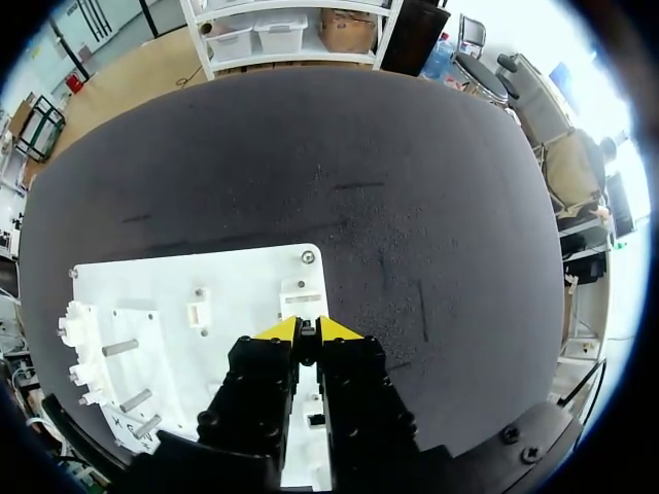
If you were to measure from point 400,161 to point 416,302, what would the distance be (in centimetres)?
13.1

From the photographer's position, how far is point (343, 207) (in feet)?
0.577

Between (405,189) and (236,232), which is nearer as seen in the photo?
(236,232)

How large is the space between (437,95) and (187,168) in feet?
1.072

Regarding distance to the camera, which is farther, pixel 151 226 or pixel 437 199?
pixel 437 199

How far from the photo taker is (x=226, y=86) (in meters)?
0.195

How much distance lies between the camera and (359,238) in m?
0.172

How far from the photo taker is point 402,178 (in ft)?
0.612

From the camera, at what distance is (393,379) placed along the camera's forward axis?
0.151 m

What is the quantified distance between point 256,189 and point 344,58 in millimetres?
1320

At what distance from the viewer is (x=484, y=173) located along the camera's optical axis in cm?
20.2

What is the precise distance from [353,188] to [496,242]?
178mm

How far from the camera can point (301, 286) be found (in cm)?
15.0

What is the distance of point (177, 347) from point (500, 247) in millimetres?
336

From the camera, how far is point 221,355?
137mm

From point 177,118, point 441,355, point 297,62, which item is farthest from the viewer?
point 297,62

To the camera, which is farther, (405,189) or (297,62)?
(297,62)

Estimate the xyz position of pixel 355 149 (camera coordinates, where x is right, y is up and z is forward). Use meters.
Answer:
(0.035, 0.084, 0.188)

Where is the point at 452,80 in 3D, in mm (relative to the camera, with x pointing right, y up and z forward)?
(892, 1058, 934)

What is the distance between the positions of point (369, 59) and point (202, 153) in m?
1.342

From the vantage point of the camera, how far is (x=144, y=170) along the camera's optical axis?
6.59 inches

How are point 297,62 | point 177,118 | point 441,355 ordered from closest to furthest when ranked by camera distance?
point 441,355
point 177,118
point 297,62

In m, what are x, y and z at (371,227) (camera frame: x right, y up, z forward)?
(0.044, 0.010, 0.174)
